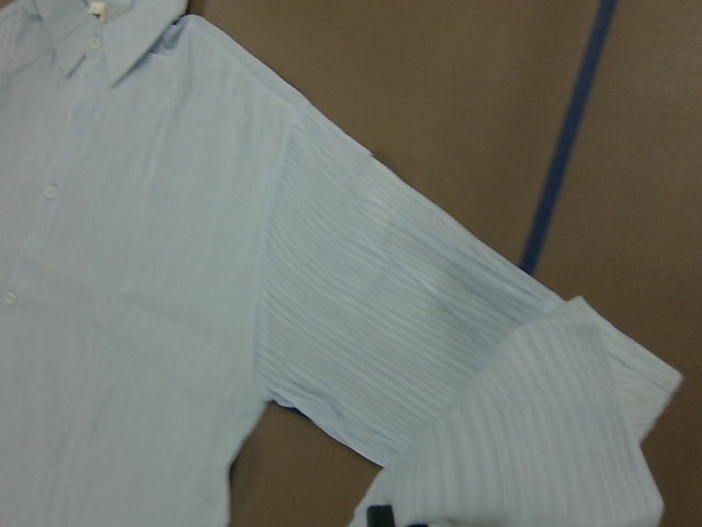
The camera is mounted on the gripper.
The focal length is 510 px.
depth from camera for point x=24, y=478
I need it in inches. Roughly 17.1 inches.
So how far away from us is point x=257, y=21 in this picture, in inches? Depth: 16.4 inches.
point x=249, y=424 further than 30 inches from cam
True or false? False.
Looking at this photo, what's the depth of point x=328, y=469, in inches? I'd say 13.2 inches.
